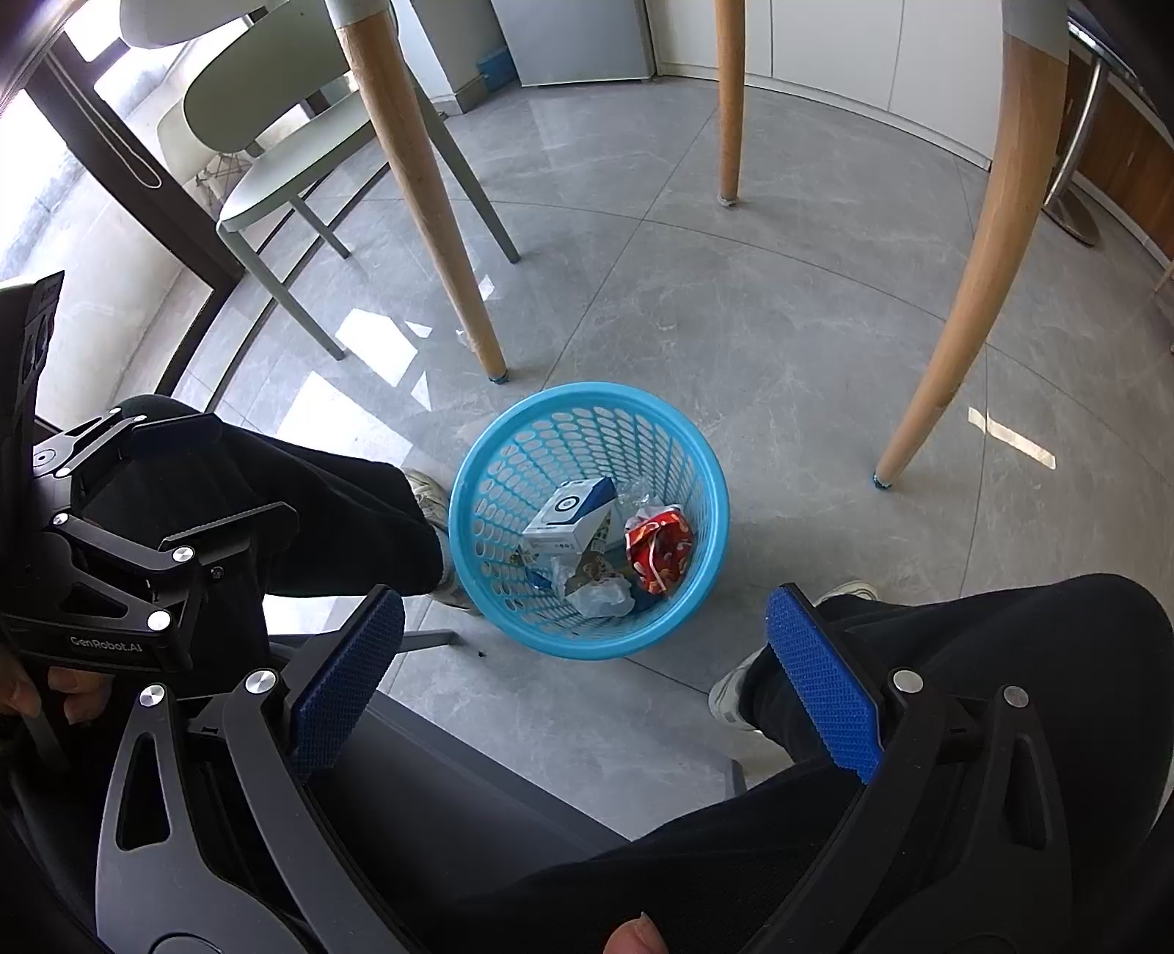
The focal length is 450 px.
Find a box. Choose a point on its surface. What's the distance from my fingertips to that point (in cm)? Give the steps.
Where the fingertips would meet: pixel (587, 589), depth ≈ 12.9 cm
Box: pixel (580, 514), depth ≈ 52.2 cm
Ahead = object depth - fingertip depth = 52.2 - 12.9 = 39.3 cm
Right of the fingertips ≈ -0.5 cm
Down from the fingertips ≈ 2.1 cm
Straight-line distance = √(ahead² + right² + down²) = √(39.3² + (-0.5)² + 2.1²) = 39.4 cm
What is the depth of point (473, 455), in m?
0.456
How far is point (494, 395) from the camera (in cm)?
77.9
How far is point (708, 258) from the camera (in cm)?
79.1
